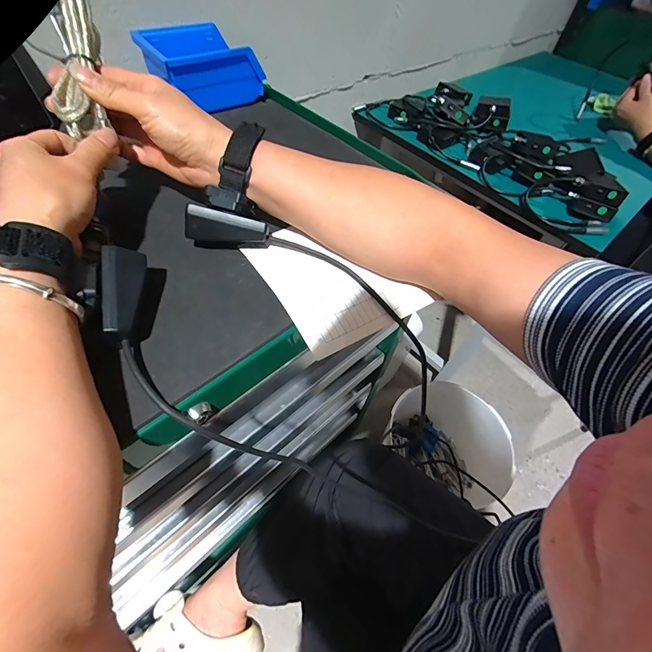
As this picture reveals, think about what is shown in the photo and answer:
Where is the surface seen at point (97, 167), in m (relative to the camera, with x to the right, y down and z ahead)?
(-0.175, -0.121, 0.262)

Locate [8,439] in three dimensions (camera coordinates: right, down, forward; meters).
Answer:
(-0.145, 0.051, 0.155)

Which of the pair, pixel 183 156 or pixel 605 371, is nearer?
pixel 605 371

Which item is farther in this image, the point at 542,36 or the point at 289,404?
the point at 542,36

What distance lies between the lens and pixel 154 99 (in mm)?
273

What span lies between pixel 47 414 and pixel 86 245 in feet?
0.504

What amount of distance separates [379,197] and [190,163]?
6.57 inches

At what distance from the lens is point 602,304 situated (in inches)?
8.11

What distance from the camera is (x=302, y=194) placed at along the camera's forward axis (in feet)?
0.946

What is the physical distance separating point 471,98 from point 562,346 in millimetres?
973

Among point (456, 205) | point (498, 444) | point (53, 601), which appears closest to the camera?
point (53, 601)

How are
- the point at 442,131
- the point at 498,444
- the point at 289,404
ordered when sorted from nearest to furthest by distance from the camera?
the point at 289,404, the point at 442,131, the point at 498,444

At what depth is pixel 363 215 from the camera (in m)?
0.282

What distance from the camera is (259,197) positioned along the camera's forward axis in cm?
30.8

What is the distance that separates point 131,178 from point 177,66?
159mm

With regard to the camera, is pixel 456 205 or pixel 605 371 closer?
pixel 605 371

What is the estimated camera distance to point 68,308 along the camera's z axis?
20.7 centimetres

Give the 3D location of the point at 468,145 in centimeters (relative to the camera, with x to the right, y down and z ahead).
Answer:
(31.5, -40.0, 75.5)

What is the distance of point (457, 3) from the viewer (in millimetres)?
934

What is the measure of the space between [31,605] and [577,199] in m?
0.825

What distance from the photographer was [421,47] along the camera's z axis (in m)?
1.068

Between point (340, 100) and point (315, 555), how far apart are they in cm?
91.7

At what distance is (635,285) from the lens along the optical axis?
203mm
